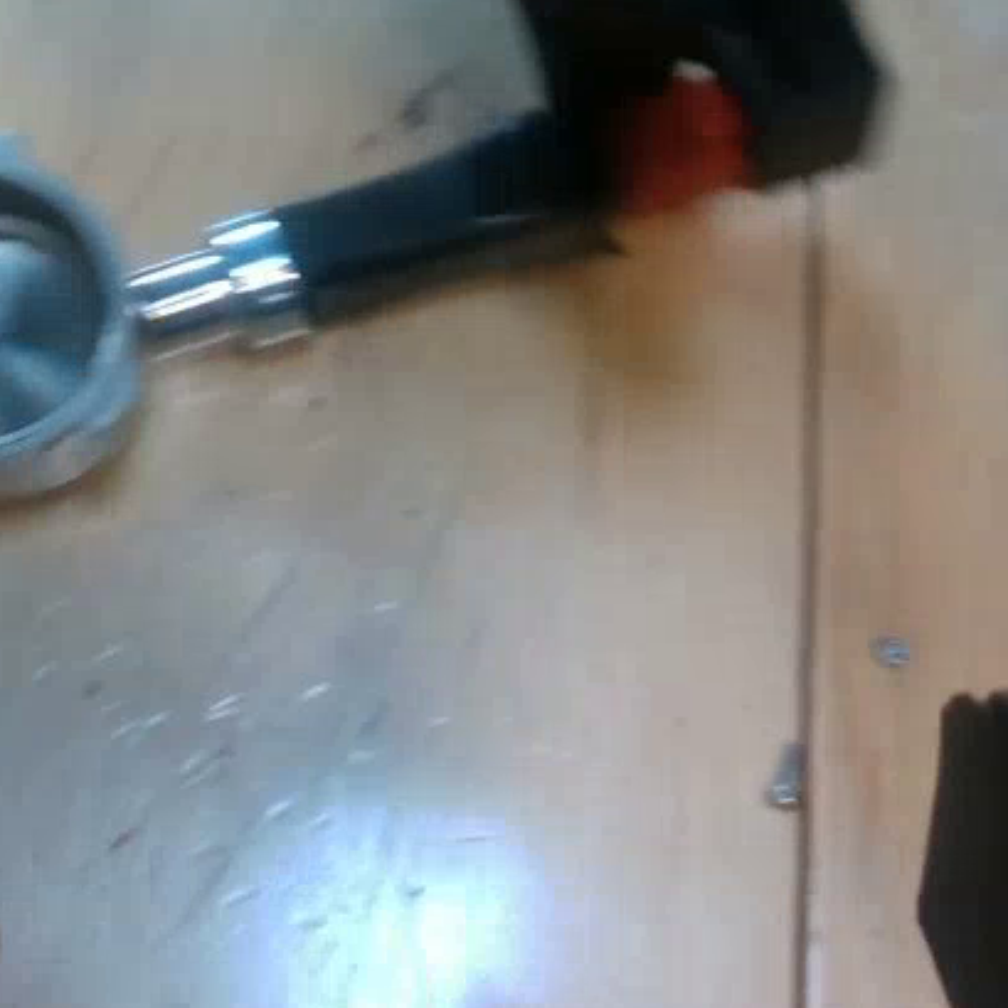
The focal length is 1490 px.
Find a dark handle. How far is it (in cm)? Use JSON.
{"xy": [363, 242], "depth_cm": 30.0}
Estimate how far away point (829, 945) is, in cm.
27.5
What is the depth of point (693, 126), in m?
0.269
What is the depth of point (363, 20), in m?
0.346
